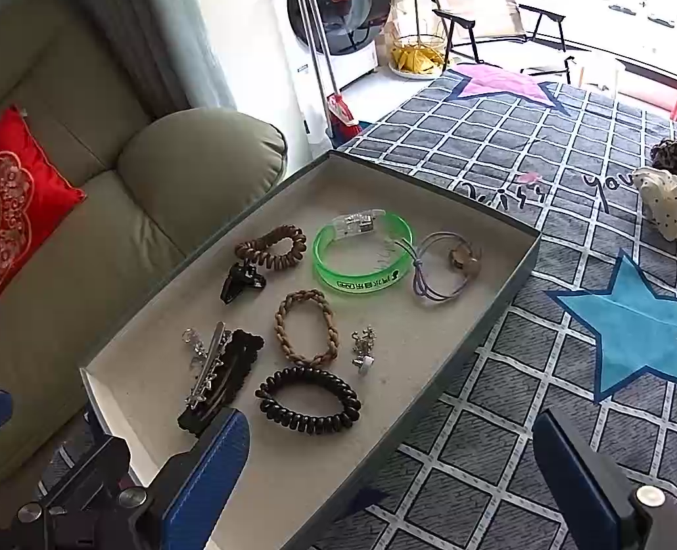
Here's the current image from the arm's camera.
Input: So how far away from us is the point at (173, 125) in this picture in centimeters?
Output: 71.5
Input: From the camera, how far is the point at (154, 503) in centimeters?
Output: 7.0
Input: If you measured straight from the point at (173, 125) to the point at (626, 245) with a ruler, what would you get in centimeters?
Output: 76.7
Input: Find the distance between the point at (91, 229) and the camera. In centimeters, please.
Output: 61.1
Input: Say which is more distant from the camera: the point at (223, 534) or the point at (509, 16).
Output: point at (509, 16)
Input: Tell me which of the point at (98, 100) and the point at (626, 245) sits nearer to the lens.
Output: point at (626, 245)
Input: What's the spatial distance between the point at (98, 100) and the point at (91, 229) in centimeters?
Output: 48.0
